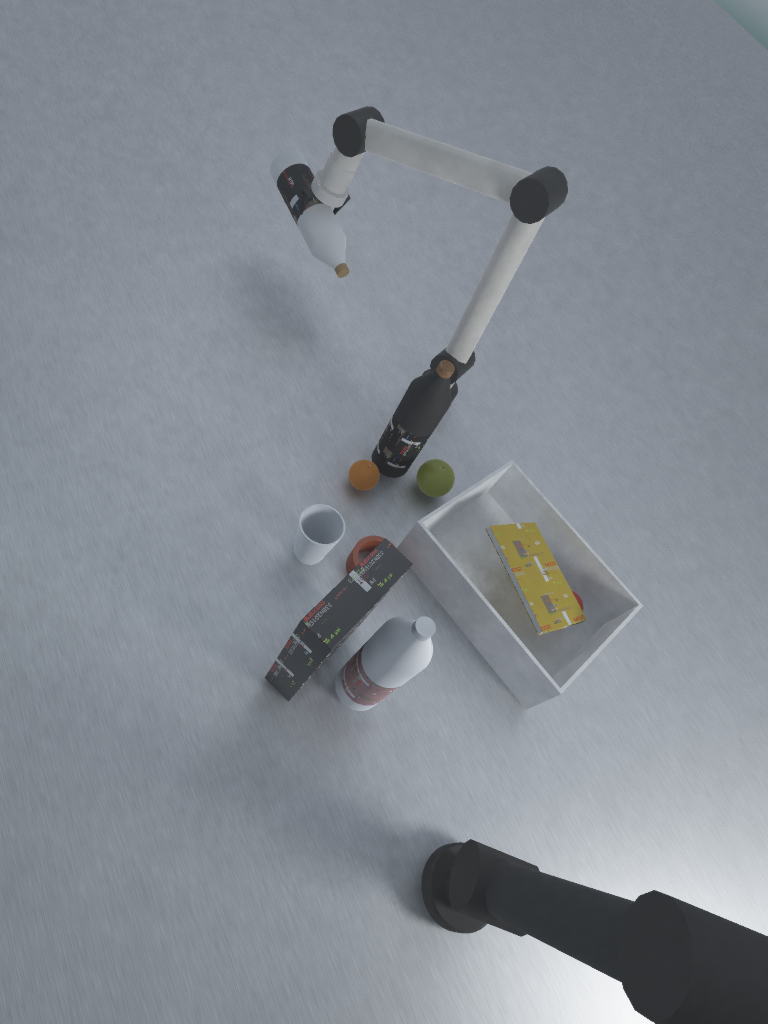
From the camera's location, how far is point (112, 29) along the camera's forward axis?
184.2 cm

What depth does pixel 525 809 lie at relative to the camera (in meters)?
1.09

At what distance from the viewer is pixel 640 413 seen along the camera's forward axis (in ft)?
5.80

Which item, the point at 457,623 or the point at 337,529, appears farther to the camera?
the point at 457,623

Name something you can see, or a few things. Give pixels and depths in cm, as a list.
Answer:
- box [336,618]: 83.9 cm
- bottle [414,421]: 119.6 cm

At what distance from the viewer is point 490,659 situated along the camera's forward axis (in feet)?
3.92

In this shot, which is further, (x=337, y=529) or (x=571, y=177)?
(x=571, y=177)

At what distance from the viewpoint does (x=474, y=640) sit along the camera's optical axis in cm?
120.6

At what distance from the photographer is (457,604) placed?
1.19 m

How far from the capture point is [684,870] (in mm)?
1129

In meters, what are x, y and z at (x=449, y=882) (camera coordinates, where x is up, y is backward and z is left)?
(-0.542, -0.903, -0.096)

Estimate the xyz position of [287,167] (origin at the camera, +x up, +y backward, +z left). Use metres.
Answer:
(0.787, -1.410, 0.220)

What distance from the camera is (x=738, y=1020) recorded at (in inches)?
18.69

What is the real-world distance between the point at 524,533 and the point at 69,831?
922 mm

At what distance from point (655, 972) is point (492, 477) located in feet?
2.99

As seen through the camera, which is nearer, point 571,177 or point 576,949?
point 576,949

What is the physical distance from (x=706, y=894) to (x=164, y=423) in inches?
53.05

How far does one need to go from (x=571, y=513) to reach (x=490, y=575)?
12.27 inches
